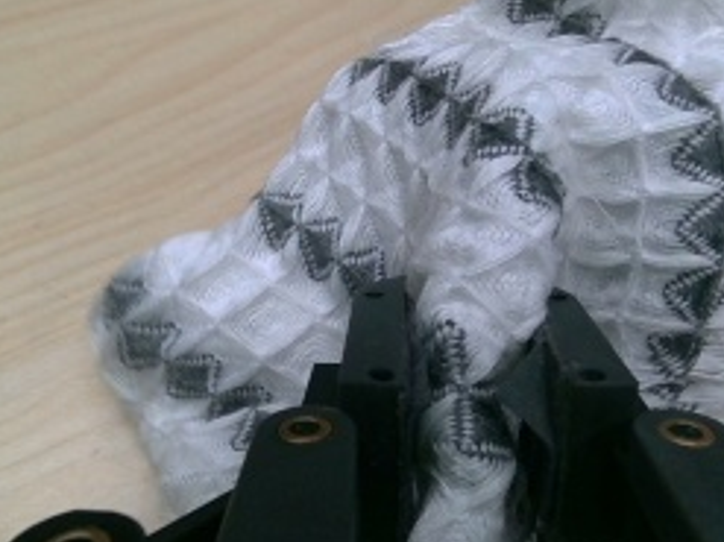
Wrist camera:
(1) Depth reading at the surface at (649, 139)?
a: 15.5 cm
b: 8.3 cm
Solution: b
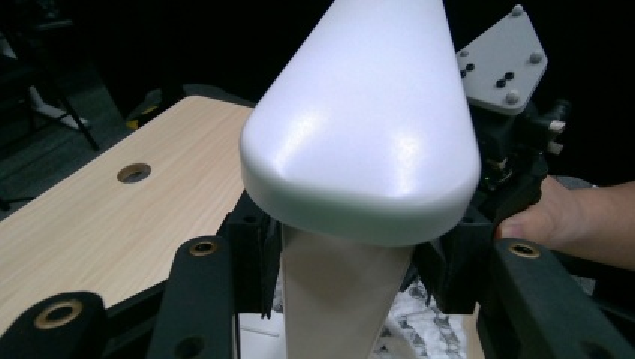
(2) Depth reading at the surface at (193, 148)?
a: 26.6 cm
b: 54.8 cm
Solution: b
